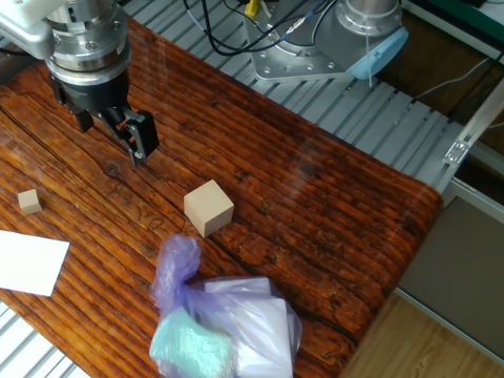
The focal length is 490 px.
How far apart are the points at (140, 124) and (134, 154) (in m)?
0.075
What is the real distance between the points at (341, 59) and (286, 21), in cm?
14.4
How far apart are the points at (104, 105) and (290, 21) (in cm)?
56.0
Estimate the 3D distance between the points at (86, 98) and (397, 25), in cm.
58.8
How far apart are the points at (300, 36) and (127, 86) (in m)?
0.540
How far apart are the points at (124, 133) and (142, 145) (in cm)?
3.2
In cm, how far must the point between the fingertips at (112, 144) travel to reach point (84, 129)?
4.4
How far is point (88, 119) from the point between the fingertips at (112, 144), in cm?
4.7
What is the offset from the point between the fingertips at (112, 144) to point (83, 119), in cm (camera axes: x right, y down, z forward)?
-3.7, -3.2, -1.0
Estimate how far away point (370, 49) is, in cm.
85.4
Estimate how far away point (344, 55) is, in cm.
88.9
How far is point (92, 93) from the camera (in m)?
0.512
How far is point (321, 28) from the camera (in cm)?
90.4
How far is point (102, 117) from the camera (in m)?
0.560
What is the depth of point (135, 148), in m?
0.589
